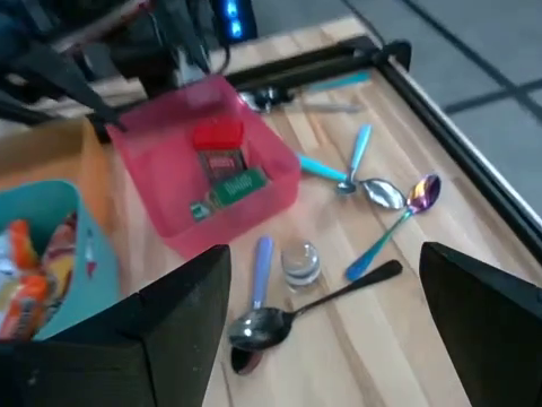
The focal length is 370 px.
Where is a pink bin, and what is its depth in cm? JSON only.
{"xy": [155, 146], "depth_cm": 58.2}
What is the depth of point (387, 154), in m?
0.525
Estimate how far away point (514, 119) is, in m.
1.752
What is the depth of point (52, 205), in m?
0.405
